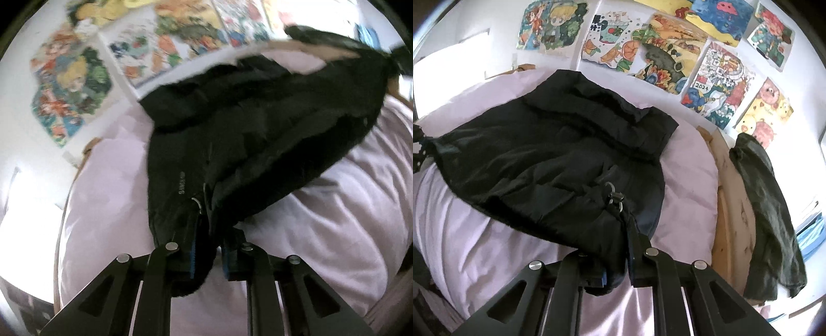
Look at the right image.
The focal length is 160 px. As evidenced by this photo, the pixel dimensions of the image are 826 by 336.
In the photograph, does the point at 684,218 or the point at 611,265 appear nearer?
the point at 611,265

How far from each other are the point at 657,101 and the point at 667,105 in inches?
2.02

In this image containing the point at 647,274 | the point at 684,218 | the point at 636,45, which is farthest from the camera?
the point at 636,45

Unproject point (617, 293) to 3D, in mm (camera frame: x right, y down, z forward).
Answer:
(0, 149, 169)

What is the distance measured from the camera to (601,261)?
0.244 ft

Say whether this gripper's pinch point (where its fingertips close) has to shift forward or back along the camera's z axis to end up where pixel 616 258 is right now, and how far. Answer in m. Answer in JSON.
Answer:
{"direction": "back", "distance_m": 0.049}

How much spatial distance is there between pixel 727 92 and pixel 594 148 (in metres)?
0.692

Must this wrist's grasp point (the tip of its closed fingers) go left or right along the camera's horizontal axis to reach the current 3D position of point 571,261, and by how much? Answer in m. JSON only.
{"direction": "left", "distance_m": 0.024}

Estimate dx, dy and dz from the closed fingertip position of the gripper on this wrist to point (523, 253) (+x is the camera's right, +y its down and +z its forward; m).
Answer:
(-0.135, 0.068, 0.048)

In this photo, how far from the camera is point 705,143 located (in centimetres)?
51.6

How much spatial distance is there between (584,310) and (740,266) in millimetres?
325

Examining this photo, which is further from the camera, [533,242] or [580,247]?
[533,242]

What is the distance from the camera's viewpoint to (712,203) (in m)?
0.364

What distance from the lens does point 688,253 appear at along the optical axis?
0.262 metres

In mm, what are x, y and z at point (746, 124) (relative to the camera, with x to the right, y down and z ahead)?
(678, -288, 588)

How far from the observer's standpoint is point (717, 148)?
0.571 metres

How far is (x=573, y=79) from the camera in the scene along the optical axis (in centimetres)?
49.0

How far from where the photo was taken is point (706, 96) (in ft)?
1.959

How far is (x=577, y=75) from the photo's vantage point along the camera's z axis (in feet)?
1.649

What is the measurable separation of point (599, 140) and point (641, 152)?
113mm

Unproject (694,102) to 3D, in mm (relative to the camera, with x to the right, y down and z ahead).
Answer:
(373, -374, 640)

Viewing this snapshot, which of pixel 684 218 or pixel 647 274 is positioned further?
pixel 684 218

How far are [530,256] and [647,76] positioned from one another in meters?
0.796

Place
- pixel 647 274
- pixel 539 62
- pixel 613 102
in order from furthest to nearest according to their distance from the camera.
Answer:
pixel 539 62
pixel 613 102
pixel 647 274

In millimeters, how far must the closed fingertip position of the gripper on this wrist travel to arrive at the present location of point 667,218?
215

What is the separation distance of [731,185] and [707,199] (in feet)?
0.440

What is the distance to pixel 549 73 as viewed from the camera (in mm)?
537
